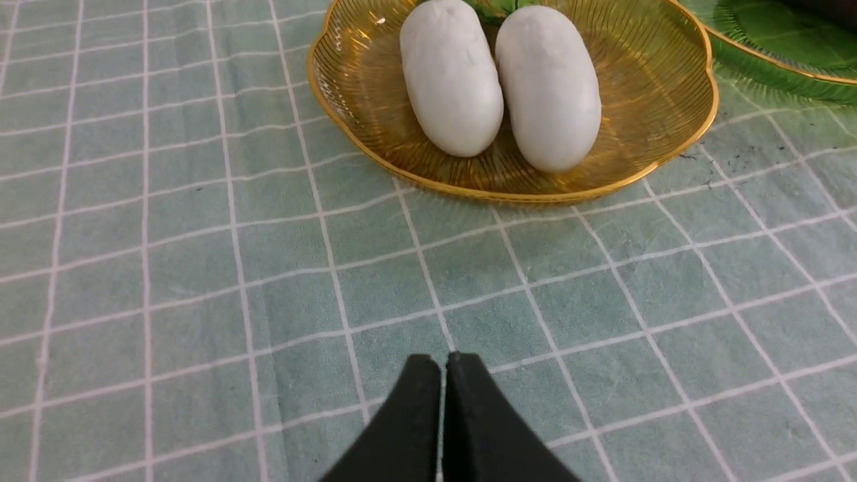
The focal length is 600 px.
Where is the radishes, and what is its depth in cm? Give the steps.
Position in the image: (454, 80)
Endpoints: (407, 88), (495, 67)
Apparent size = sqrt((495 - 407)**2 + (88 - 67)**2) = 90 px
Actual size ~ 5.2 cm
Distance = focal length * actual size / apparent size = 600 * 5.2 / 90 = 34.7 cm
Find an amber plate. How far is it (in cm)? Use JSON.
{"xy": [669, 114], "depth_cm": 37.3}
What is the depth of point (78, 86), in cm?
41.0
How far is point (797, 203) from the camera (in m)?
0.349
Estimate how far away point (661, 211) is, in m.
0.341
